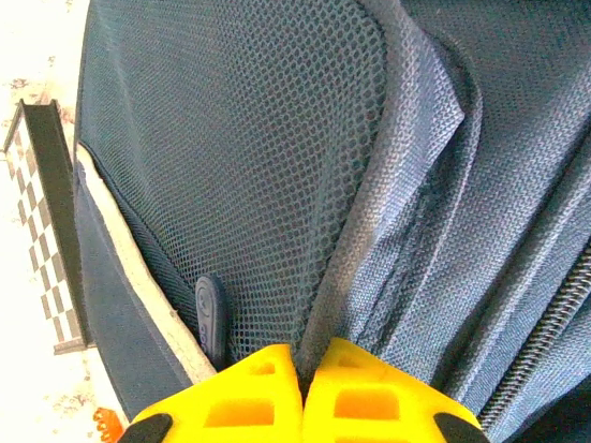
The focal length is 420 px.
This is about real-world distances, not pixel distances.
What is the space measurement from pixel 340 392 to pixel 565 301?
0.067m

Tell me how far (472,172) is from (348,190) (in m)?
0.034

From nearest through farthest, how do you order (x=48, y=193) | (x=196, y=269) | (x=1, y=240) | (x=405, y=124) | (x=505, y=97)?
(x=405, y=124)
(x=505, y=97)
(x=196, y=269)
(x=48, y=193)
(x=1, y=240)

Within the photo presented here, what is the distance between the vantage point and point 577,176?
9.1cm

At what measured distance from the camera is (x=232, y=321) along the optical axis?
11.4 centimetres

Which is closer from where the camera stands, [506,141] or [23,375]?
[506,141]

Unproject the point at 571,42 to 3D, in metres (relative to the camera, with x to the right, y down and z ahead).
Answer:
(0.060, -0.039, 0.088)

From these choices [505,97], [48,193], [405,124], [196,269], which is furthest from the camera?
[48,193]

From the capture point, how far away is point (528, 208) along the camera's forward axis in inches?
3.70

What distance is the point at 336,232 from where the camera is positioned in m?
0.081

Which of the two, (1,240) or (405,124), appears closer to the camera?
(405,124)

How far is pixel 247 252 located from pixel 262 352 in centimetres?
2.8

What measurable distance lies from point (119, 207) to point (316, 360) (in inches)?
4.46

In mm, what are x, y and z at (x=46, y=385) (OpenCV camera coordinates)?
(-417, 275, 706)

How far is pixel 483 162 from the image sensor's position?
0.093 metres

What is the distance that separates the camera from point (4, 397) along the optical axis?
2.222 feet

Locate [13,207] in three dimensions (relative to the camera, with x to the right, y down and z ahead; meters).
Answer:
(-0.506, -0.025, 0.747)

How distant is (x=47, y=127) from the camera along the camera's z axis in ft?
1.902

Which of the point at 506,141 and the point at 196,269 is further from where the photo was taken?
the point at 196,269

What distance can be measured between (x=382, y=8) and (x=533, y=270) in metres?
0.068

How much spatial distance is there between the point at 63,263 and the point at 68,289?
0.035m

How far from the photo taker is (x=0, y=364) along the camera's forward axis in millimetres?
685

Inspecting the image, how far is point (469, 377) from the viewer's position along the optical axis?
105mm
